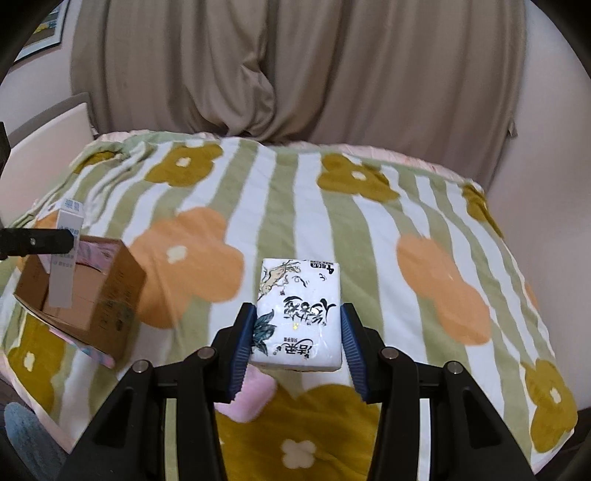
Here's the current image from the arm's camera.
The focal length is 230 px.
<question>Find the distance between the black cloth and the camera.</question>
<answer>No black cloth visible</answer>
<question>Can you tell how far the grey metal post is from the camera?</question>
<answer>Can't see any grey metal post</answer>
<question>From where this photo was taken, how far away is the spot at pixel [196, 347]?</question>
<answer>Roughly 292 mm</answer>
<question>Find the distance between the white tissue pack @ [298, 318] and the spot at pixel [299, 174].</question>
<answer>Roughly 592 mm</answer>
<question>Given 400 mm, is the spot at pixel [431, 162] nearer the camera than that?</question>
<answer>No</answer>
